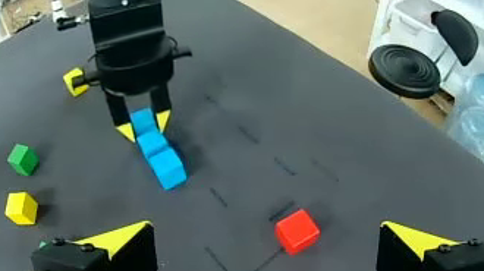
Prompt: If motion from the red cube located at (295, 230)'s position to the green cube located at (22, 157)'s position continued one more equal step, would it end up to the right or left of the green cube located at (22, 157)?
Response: Left.

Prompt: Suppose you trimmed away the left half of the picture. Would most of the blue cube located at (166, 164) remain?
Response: No.

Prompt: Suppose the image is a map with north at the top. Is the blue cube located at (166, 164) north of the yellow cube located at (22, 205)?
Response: Yes.

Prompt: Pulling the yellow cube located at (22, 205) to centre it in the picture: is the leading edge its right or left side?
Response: Right.

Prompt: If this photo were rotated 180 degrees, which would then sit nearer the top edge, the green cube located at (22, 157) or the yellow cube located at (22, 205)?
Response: The yellow cube.

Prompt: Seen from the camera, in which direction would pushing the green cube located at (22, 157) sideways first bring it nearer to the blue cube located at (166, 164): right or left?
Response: Right.

